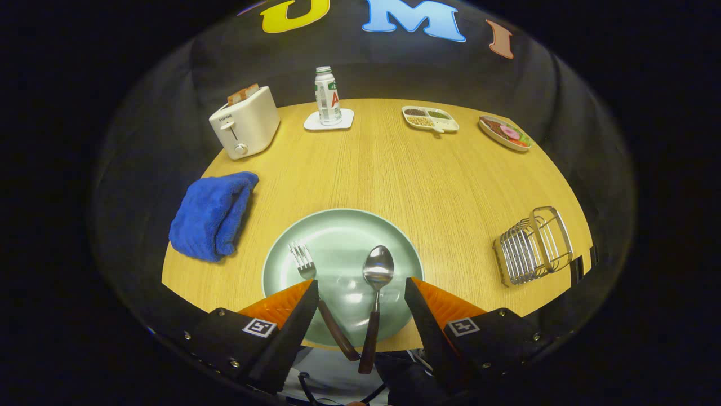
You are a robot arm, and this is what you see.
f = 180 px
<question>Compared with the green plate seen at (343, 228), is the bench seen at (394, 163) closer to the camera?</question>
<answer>no</answer>
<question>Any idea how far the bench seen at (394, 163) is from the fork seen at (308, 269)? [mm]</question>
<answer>That's roughly 255 millimetres.</answer>
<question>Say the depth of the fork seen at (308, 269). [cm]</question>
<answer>The fork seen at (308, 269) sits about 21.3 centimetres away.</answer>
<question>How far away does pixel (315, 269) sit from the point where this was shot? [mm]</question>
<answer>Close to 214 millimetres.</answer>
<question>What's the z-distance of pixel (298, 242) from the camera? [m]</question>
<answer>0.231 metres or so.</answer>
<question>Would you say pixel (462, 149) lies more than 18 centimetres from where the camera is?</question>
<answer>yes</answer>
